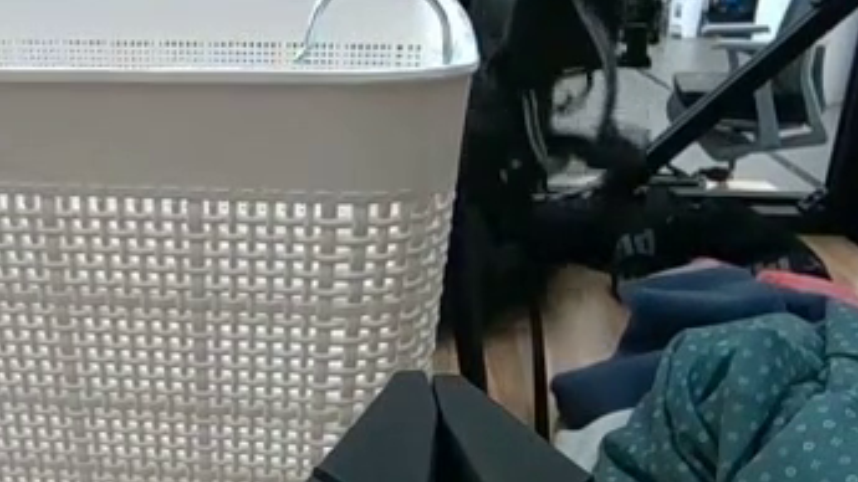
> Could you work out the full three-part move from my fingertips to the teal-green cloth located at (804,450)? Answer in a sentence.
The gripper-frame move from the fingertips to the teal-green cloth located at (804,450) is 158 millimetres to the right, 106 millimetres down and 165 millimetres forward.
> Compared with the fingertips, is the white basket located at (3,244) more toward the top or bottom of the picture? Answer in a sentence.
The white basket located at (3,244) is nearer the top of the picture than the fingertips.
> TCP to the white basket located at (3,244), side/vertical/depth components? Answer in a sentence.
The hand-frame displacement from the fingertips to the white basket located at (3,244) is 92 millimetres to the left, 0 millimetres up and 83 millimetres forward.
